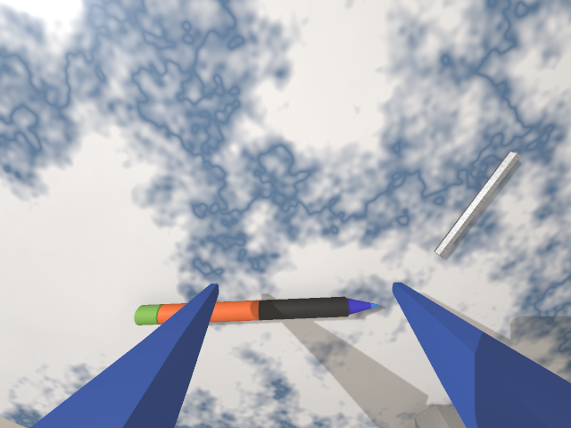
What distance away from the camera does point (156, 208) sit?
0.120m

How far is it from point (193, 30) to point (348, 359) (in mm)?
207

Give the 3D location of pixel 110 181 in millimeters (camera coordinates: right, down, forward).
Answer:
(-93, -17, 116)

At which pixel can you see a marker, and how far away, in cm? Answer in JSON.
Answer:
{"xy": [260, 309], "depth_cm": 12.6}

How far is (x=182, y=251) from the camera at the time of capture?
0.416 feet

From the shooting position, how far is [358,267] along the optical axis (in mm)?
130

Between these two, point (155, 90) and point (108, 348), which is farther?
point (108, 348)

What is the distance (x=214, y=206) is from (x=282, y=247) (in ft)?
0.146

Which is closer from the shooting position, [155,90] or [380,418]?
[155,90]

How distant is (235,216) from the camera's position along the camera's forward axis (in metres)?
0.121

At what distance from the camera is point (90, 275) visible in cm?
13.1

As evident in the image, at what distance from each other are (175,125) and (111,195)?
53mm

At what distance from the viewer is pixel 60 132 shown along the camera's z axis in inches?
4.29

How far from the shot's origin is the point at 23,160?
0.113m

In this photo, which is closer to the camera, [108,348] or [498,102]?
[498,102]

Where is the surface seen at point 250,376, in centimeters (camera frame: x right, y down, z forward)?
(-2.5, 11.4, 15.3)

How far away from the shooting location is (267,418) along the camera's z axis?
0.537ft
